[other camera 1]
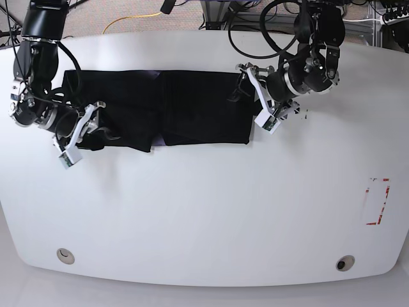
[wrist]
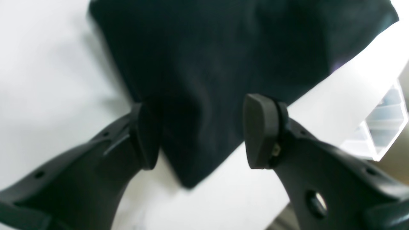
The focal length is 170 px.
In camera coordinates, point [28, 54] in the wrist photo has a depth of 13.7 centimeters.
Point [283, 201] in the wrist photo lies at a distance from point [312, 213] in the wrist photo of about 15.4 centimeters.
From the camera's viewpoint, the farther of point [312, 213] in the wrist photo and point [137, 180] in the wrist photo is point [137, 180] in the wrist photo.
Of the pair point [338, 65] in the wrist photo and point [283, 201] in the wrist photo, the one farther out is point [338, 65] in the wrist photo.
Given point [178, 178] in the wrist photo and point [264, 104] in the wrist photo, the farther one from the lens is point [178, 178] in the wrist photo.
